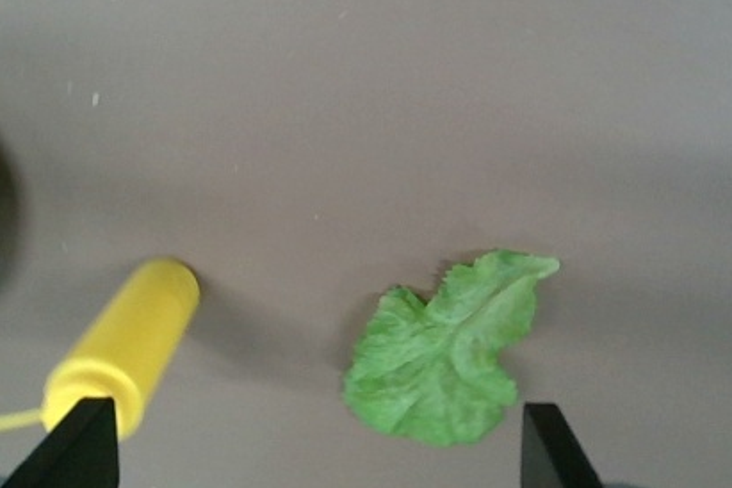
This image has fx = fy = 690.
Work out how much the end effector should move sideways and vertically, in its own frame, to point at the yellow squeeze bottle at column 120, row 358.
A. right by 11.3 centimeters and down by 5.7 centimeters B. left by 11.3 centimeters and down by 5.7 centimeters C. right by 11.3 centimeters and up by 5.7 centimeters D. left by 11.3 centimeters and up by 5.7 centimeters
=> B. left by 11.3 centimeters and down by 5.7 centimeters
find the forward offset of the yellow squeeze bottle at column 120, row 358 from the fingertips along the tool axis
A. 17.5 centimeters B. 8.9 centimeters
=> A. 17.5 centimeters
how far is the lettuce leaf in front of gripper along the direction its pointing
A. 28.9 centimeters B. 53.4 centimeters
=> A. 28.9 centimeters
